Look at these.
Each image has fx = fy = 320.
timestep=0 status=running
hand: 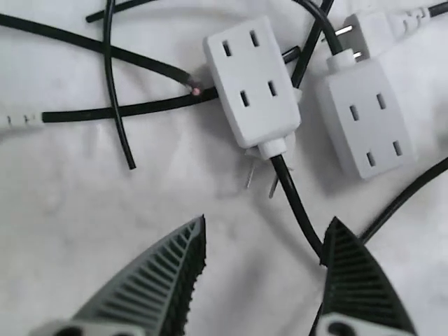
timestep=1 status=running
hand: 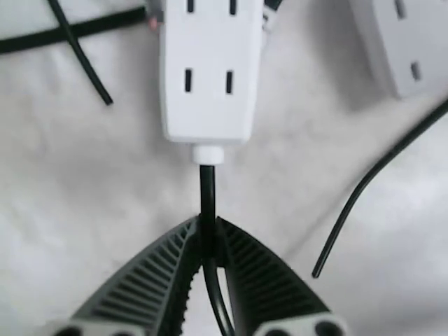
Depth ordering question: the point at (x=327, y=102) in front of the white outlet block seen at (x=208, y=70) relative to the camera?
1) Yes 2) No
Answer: 2
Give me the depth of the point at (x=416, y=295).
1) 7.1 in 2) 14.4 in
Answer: 1
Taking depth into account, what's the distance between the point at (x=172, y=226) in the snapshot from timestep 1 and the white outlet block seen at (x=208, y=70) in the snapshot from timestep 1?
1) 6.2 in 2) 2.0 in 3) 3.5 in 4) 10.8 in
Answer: 3
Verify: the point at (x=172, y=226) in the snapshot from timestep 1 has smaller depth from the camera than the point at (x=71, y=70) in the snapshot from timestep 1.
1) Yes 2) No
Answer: 2
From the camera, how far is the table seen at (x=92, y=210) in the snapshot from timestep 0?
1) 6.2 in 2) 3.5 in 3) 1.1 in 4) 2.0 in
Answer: 1
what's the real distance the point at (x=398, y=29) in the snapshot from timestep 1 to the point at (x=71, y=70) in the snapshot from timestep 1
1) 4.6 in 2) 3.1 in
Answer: 1
